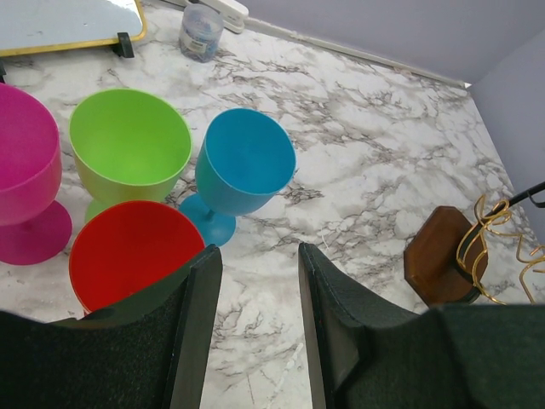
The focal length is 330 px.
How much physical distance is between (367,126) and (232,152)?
1.243 ft

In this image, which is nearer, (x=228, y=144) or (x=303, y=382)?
(x=228, y=144)

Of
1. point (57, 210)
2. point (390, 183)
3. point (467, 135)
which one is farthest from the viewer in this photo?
point (467, 135)

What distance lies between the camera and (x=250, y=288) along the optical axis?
407mm

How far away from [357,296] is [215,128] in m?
0.233

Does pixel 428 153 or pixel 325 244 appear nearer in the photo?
pixel 325 244

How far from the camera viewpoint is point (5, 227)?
31.7 cm

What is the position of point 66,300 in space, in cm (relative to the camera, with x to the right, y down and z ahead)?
(-20.3, 8.9, 32.2)

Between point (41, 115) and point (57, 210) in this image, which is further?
point (57, 210)

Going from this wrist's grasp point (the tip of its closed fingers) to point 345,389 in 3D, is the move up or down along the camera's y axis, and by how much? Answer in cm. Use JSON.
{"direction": "down", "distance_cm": 1.7}

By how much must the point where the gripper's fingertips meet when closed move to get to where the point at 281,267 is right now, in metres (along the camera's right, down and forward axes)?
(0.015, 0.058, 0.286)

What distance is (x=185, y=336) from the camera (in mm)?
86

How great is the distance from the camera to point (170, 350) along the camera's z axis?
0.245 ft

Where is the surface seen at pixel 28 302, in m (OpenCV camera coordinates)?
(-0.231, 0.088, 0.308)

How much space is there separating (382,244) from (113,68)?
466 millimetres

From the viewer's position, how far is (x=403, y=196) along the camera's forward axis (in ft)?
1.950

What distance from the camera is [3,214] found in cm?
21.6

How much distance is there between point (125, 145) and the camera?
29.3 centimetres

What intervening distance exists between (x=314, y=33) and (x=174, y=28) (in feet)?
0.966

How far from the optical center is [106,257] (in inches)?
8.60

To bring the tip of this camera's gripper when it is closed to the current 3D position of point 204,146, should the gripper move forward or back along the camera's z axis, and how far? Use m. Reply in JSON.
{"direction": "forward", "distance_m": 0.112}

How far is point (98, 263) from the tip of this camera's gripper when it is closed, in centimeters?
12.3

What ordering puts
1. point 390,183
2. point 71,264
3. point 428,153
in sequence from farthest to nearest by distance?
point 428,153 > point 390,183 > point 71,264

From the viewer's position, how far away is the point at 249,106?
0.523m

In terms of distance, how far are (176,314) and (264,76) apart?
0.544 meters

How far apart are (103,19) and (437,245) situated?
594mm

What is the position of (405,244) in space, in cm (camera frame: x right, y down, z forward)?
(21.5, 5.9, 54.9)
